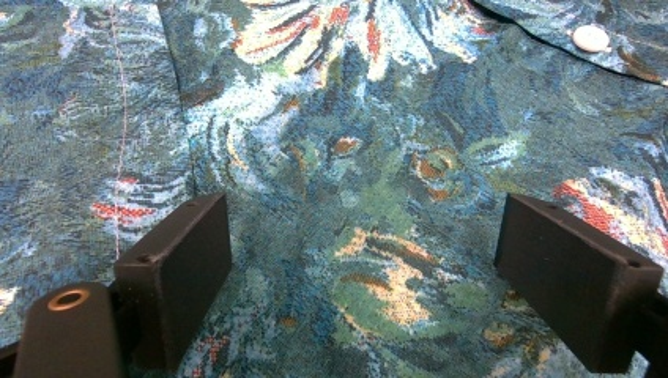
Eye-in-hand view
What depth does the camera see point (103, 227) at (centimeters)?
10.5cm
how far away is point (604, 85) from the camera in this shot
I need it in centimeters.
13.1cm
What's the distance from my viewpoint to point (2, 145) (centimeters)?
11.9cm
